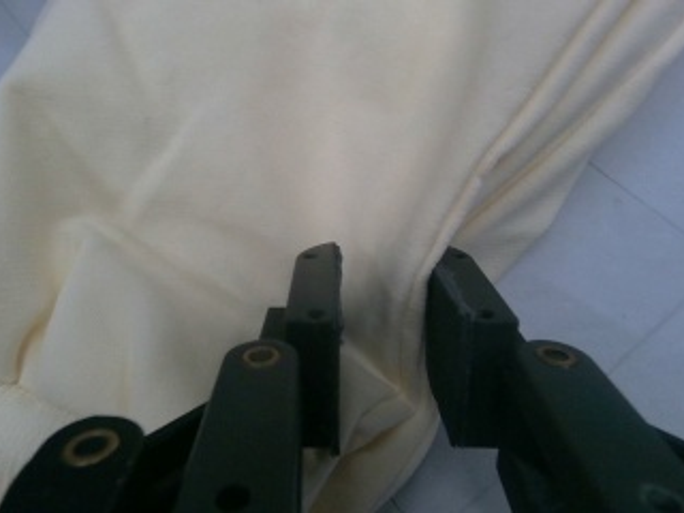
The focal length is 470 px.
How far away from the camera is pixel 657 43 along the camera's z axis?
10.2 cm

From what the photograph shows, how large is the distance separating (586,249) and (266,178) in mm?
81

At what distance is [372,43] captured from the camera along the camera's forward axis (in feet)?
0.364

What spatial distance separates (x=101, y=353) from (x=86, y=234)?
3.6 centimetres

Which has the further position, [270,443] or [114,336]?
[114,336]

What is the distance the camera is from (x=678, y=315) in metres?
0.106

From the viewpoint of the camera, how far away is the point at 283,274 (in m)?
0.108

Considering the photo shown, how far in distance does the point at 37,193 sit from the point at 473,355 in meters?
0.119

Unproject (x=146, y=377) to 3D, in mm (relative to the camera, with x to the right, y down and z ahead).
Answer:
(-43, 26, 101)

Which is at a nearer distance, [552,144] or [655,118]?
[552,144]

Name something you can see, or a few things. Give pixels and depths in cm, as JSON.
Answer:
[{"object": "garment", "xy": [238, 161], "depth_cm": 11.6}]

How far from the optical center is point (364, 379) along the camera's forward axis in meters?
0.090

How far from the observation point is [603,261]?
113 mm

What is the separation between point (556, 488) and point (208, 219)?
9.4 cm

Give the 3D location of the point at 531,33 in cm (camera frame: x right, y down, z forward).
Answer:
(3.9, -4.6, 9.6)

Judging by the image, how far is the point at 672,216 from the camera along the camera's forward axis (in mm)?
113

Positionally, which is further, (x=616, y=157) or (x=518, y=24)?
(x=616, y=157)

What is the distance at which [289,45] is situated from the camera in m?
0.118
